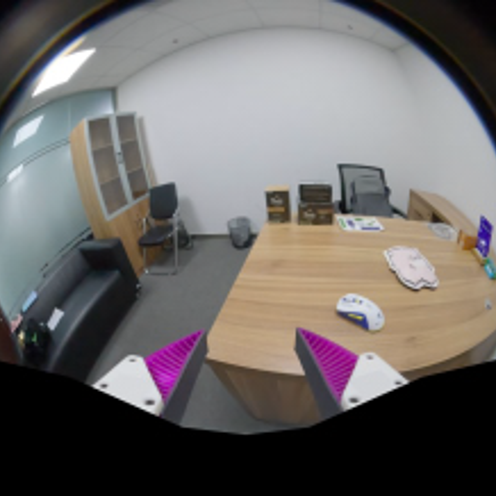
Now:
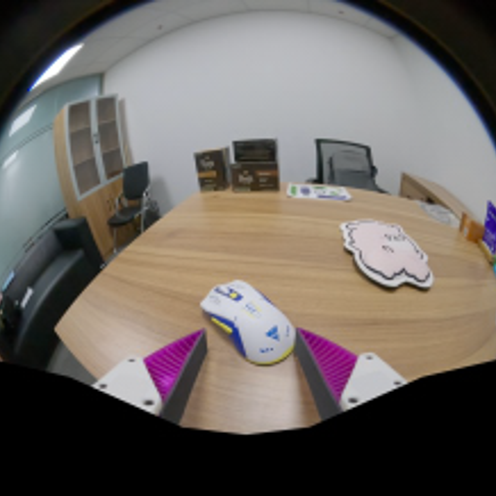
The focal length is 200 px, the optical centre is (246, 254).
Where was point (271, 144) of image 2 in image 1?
[329, 189]
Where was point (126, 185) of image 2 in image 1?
[153, 205]
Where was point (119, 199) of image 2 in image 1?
[146, 219]
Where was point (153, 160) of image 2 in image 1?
[179, 180]
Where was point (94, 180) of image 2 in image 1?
[121, 200]
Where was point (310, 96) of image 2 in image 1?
[329, 121]
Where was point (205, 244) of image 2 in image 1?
[309, 272]
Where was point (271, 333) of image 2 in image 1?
[378, 316]
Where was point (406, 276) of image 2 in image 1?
[423, 282]
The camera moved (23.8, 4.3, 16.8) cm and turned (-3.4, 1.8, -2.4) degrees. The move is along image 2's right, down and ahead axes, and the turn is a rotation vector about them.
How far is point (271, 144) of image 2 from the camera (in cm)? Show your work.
Same point in image 1: (329, 189)
Lens distortion: too large to triangulate
Depth by eye ≈ 52.4 cm
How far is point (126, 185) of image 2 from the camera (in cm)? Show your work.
Same point in image 1: (153, 205)
Lens distortion: too large to triangulate
Depth by eye ≈ 180.0 cm
